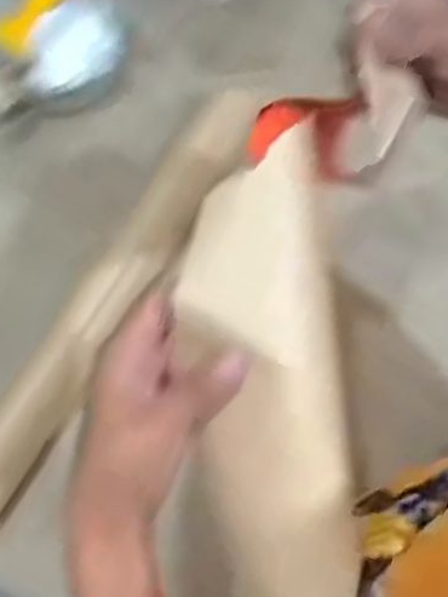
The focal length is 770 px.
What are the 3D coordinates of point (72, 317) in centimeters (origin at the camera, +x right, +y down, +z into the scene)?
(-15.2, 1.9, 76.7)

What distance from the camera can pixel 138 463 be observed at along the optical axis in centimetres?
39.0

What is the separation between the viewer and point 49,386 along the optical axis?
76.1 centimetres

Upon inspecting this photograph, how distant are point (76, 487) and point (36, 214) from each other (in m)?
0.42

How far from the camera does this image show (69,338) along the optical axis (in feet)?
2.51

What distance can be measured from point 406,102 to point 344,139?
4.4 cm

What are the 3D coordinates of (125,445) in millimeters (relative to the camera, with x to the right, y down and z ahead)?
(-50, 74, 392)

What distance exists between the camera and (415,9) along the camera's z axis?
0.43 m

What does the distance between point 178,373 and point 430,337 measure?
1.330 feet

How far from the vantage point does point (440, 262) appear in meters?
0.76

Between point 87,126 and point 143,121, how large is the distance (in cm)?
5.5

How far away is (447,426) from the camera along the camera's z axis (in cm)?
75.0

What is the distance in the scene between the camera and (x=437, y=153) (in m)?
0.76

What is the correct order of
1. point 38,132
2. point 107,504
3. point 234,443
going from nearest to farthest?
point 107,504, point 234,443, point 38,132

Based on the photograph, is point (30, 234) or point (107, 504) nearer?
point (107, 504)

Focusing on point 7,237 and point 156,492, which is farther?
point 7,237

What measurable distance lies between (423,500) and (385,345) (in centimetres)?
26.2

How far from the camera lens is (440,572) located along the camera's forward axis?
0.38m

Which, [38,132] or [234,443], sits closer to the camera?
[234,443]

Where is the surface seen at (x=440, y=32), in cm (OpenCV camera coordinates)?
(12.0, -14.8, 43.0)

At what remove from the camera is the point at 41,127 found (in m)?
0.75

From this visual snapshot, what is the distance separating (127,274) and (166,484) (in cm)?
39.8

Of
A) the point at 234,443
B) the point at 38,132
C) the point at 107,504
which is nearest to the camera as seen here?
the point at 107,504
